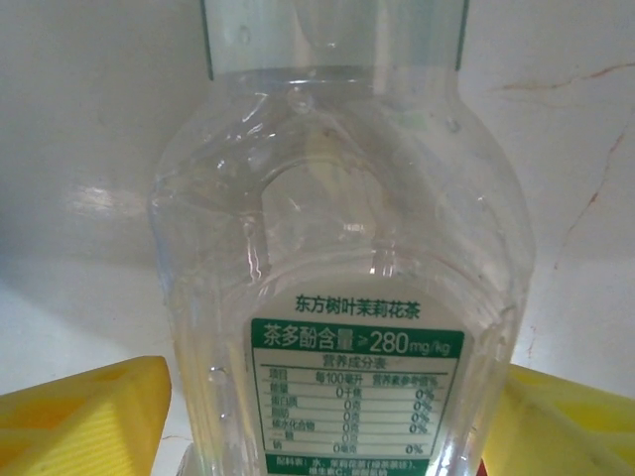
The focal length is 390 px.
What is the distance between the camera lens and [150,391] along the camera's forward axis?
0.083 metres

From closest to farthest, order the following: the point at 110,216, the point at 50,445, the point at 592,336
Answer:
1. the point at 50,445
2. the point at 110,216
3. the point at 592,336

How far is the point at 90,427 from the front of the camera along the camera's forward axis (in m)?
0.063

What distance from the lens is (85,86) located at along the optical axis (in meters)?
0.088

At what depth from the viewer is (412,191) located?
98 mm

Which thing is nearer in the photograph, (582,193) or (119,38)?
(119,38)

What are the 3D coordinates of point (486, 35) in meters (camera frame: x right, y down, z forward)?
(0.038, -0.045, 0.086)

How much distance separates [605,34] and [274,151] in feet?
0.259

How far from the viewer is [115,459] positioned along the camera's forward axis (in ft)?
0.230

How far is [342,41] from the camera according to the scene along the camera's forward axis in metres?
0.084

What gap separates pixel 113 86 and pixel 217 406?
0.239ft

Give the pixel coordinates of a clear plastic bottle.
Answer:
(341, 248)

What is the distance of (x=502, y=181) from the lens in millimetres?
102

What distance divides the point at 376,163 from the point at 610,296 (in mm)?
92

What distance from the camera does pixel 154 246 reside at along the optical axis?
10.8 cm

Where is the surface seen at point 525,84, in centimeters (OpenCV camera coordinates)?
(4.9, -3.6, 9.1)

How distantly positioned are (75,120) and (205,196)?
3.5cm

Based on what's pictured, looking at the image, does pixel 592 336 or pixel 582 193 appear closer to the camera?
pixel 582 193
